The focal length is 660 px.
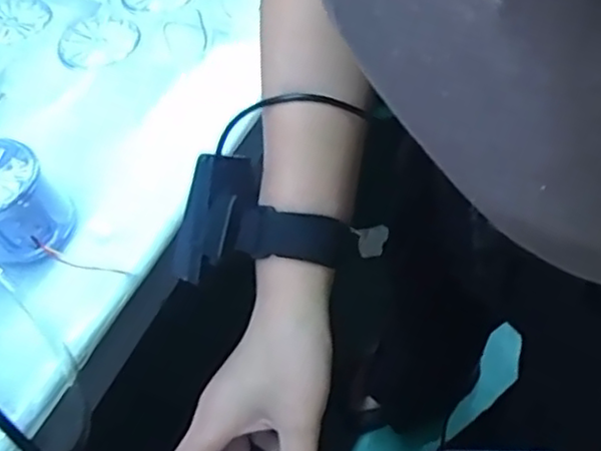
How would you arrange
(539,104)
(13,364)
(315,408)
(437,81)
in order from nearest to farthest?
(539,104) < (437,81) < (315,408) < (13,364)

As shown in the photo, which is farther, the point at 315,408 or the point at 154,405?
the point at 154,405

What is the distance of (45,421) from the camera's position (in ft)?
1.27

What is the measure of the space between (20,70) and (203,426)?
1.131 ft

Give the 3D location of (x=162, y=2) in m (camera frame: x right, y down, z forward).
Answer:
(-0.100, -0.164, 0.490)

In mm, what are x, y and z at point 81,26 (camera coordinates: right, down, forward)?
(-151, -139, 469)

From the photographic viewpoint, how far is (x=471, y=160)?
19.9cm

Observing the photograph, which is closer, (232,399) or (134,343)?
(232,399)

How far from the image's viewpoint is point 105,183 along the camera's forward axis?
478 mm

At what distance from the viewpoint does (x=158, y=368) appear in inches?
18.60

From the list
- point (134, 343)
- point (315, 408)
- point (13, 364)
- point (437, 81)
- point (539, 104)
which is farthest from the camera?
point (134, 343)

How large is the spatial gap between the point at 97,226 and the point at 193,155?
0.303 ft

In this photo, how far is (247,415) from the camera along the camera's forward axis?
12.37 inches

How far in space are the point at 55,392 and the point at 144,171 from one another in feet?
0.56

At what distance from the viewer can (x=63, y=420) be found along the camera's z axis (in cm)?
40.0

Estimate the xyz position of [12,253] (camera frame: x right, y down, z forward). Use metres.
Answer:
(-0.171, 0.016, 0.409)

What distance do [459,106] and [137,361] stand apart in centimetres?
34.1

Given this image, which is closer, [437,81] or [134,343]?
[437,81]

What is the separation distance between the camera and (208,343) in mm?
490

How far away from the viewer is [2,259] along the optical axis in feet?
1.34

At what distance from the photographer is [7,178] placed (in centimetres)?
40.3

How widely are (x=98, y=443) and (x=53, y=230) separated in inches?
5.64

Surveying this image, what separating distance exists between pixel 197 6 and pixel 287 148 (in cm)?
21.7
